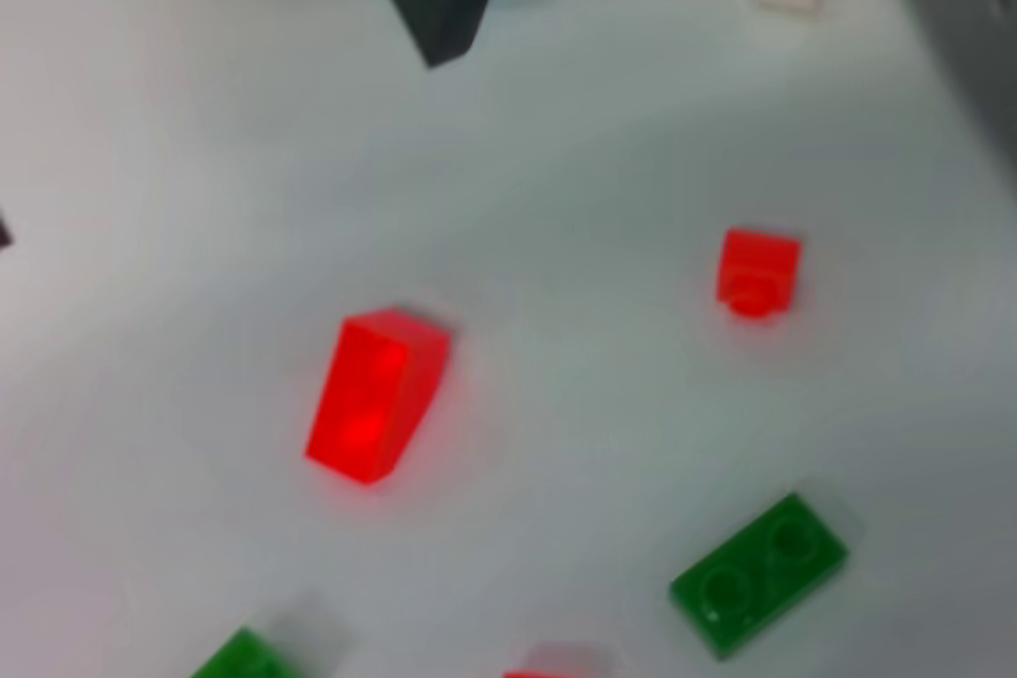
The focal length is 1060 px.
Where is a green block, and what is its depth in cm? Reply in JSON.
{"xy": [756, 573], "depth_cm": 20.1}
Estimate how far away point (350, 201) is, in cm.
25.0
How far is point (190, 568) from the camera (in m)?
0.219
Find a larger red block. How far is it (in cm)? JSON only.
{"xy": [373, 396], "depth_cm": 21.3}
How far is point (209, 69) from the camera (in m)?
0.268
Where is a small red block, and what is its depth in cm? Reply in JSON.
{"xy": [756, 271], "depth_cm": 21.9}
